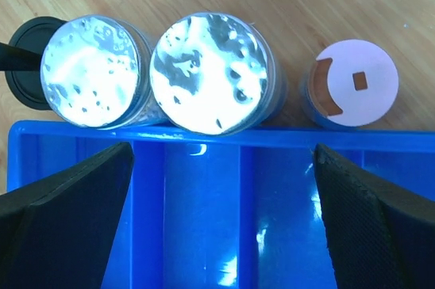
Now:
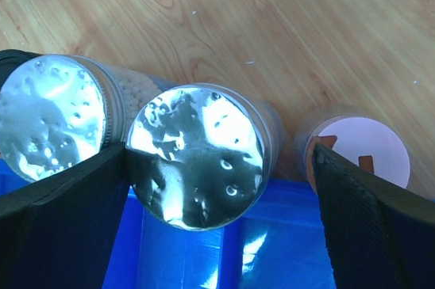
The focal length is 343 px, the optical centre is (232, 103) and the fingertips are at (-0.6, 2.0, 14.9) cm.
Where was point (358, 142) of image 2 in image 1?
[351, 61]
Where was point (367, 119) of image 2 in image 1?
[360, 41]
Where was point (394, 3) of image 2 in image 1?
out of view
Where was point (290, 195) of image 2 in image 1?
[297, 132]
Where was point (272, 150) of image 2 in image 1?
[276, 81]
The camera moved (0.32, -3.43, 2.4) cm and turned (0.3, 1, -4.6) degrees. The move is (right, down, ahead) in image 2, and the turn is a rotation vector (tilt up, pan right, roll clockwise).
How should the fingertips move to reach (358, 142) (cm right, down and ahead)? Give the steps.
Match in image 1: (351, 61)
Lens distortion: small
With the camera's turn undone = (351, 61) rotated by (-0.3, -1, 4.6) degrees = (347, 72)
Parallax in y = 72 - 142 = -70 px
Pixels from centre = 72 - 103 = -31 px
Depth = (focal length · move down - pixels from centre · move ahead) / parallax = (343 · (-3.43) - (-31) · 2.4) / (-70) = (-1176.49 - (-74.4)) / (-70) = -1102.09 / (-70) = 15.7 cm
Right of the camera = (x - centre x) · depth / focal length = (358 - 232) · 15.7 / 343 = 5.8 cm
Down from the camera = (y - centre y) · depth / focal length = (142 - 103) · 15.7 / 343 = 1.8 cm
From the fingertips = (right, down, depth) - fingertips = (5.8, 1.8, 15.7) - (-0.6, 2.0, 14.9) = (6.4, -0.2, 0.8) cm
Between the fingers? no
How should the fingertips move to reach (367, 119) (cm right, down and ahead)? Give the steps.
Match in image 1: (360, 41)
Lens distortion: small
With the camera's turn undone = (360, 41) rotated by (-0.3, -1, 4.6) degrees = (358, 53)
Parallax in y = 53 - 119 = -66 px
Pixels from centre = 53 - 103 = -50 px
Depth = (focal length · move down - pixels from centre · move ahead) / parallax = (343 · (-3.43) - (-50) · 2.4) / (-66) = (-1176.49 - (-120)) / (-66) = -1056.49 / (-66) = 16.0 cm
Right of the camera = (x - centre x) · depth / focal length = (367 - 232) · 16.0 / 343 = 6.3 cm
Down from the camera = (y - centre y) · depth / focal length = (119 - 103) · 16.0 / 343 = 0.7 cm
From the fingertips = (right, down, depth) - fingertips = (6.3, 0.7, 16.0) - (-0.6, 2.0, 14.9) = (6.9, -1.3, 1.1) cm
Between the fingers? no
